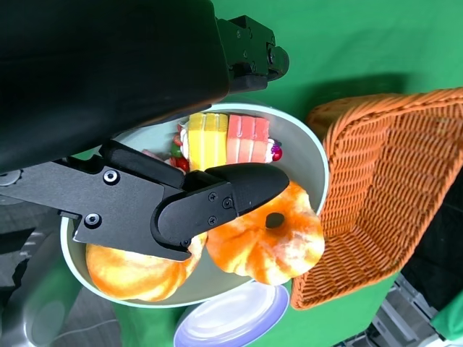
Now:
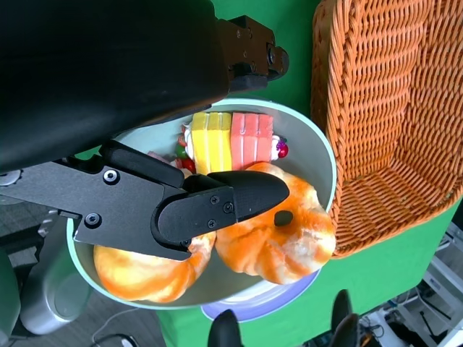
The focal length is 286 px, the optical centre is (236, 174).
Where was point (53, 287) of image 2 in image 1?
[33, 313]
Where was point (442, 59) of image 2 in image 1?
[398, 159]
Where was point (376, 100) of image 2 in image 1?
[346, 181]
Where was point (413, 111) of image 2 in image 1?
[373, 191]
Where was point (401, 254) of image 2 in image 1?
[354, 302]
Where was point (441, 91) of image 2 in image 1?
[395, 182]
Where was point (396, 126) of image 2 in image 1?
[360, 201]
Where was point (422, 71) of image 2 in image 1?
[383, 164]
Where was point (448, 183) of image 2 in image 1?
[396, 253]
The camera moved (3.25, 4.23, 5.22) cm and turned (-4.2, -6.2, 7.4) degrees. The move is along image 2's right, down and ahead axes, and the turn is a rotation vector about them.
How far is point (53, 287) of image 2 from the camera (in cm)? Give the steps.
Match in image 1: (33, 313)
Lens distortion: small
Corrected for the turn = (33, 313) rotated by (4.2, 6.2, -7.4) degrees = (98, 301)
Disparity in x = 98 − 53 = 45 px
Pixels from centre = 98 − 236 = -138 px
Depth = (focal length × move right − pixels from centre × move ahead) / disparity = (286 × 3.25 − (-138) × 5.22) / 45 = (929.5 − (-720.36)) / 45 = 1649.86 / 45 = 36.7 cm
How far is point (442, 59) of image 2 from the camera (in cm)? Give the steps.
Match in image 1: (398, 159)
Lens distortion: small
Corrected for the turn = (398, 159) rotated by (4.2, 6.2, -7.4) degrees = (438, 111)
Disparity in y = 111 − 59 = 52 px
Pixels from centre = 111 − 174 = -63 px
Depth = (focal length × move down − pixels from centre × move ahead) / disparity = (286 × 4.23 − (-63) × 5.22) / 52 = (1209.78 − (-328.86)) / 52 = 1538.64 / 52 = 29.6 cm
